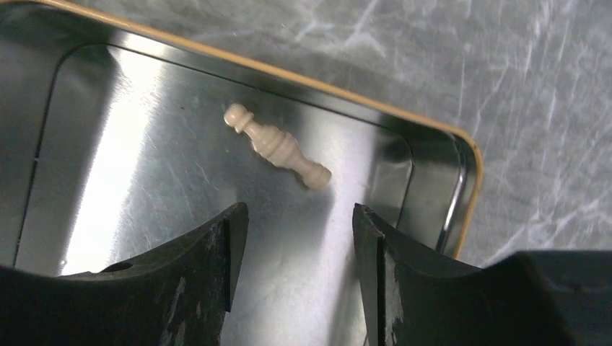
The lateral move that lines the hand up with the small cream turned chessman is 11 millimetres to the left.
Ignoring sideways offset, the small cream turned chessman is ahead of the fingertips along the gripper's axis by 22 millimetres.
